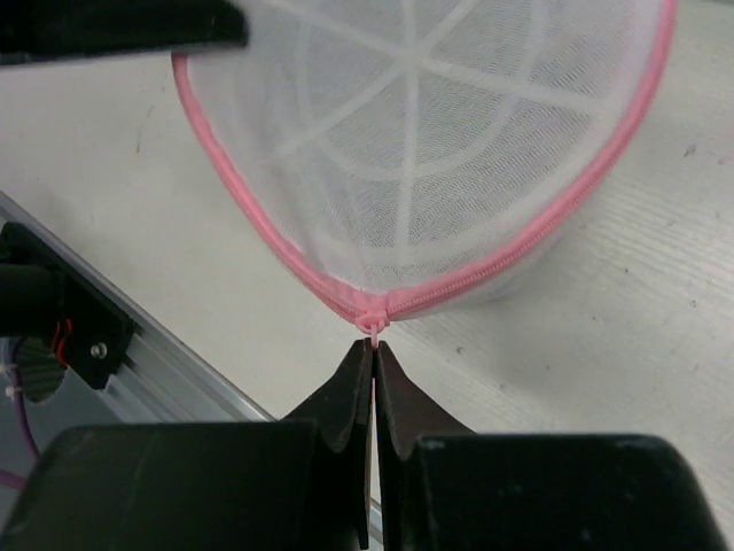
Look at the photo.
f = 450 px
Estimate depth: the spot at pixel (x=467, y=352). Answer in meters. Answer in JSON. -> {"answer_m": 0.270}
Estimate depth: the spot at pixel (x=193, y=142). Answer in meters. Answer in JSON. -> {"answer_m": 0.359}
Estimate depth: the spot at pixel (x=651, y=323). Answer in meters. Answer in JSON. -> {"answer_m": 0.232}
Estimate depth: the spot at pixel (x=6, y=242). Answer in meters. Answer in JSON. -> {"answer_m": 0.437}
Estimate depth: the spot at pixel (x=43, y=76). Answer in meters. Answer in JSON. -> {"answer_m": 0.443}
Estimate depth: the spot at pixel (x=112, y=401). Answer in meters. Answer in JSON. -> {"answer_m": 0.387}
